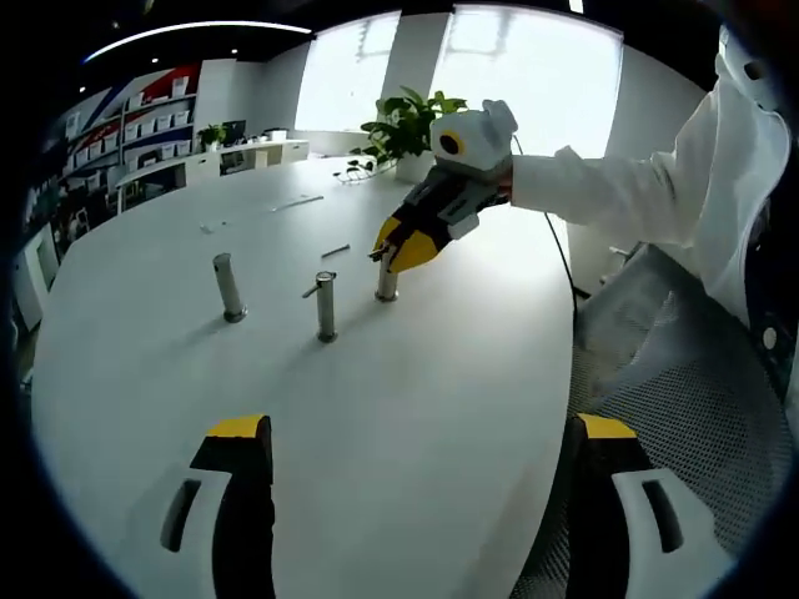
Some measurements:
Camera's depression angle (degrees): 36°
